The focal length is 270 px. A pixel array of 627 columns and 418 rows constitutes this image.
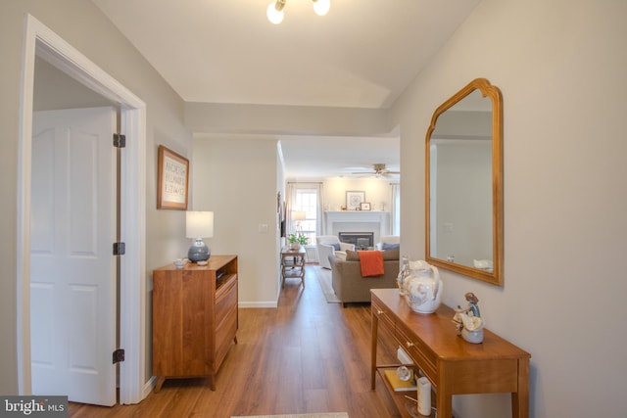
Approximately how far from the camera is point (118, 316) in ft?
6.38

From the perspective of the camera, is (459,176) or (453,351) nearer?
(453,351)

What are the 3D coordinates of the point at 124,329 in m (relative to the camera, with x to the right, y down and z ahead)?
(-1.35, 0.86, 1.93)

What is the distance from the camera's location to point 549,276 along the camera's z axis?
3.54 feet

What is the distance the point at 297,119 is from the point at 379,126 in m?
0.88

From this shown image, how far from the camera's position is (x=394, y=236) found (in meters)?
7.27

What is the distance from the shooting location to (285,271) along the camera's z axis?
19.9 feet

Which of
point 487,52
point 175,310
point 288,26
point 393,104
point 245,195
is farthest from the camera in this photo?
point 245,195

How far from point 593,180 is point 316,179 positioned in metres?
7.50

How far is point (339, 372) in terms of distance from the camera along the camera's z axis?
2352 millimetres

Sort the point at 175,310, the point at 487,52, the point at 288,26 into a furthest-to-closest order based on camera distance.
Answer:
the point at 175,310, the point at 288,26, the point at 487,52

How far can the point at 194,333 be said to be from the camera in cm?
209

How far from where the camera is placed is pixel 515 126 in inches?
49.2

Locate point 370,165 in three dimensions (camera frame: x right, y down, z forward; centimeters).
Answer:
(137, -103, 647)

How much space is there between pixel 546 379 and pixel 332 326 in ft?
8.27

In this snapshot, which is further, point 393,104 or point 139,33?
point 393,104

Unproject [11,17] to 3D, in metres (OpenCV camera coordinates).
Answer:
(-1.18, -0.75, 1.06)

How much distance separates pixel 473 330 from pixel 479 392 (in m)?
0.24

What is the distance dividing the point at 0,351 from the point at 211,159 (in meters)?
3.33

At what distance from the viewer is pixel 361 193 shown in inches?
326

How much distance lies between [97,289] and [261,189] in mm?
2500

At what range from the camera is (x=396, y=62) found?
2064mm

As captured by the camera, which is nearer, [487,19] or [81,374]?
[487,19]
